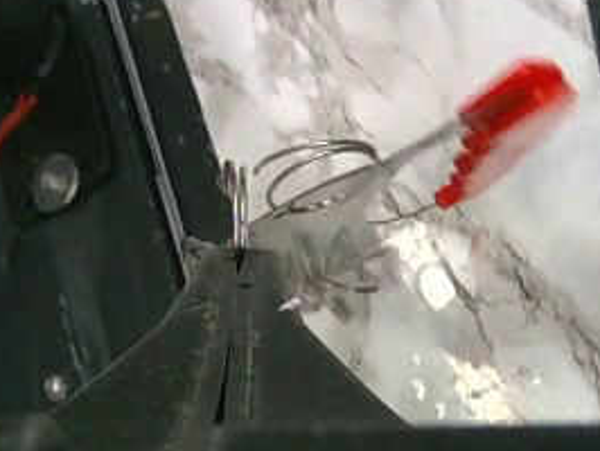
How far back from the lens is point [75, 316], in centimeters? 42.3
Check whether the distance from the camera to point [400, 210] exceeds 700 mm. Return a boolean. False
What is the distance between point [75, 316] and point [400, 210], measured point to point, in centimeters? 16.9
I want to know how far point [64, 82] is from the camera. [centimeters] 45.9
